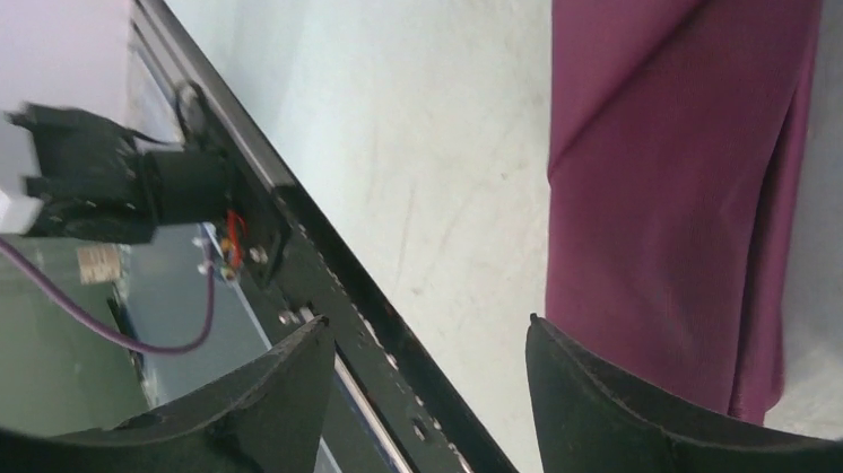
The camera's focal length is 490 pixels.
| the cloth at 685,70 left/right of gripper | Right. |
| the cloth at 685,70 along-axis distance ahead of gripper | 0.074 m. |
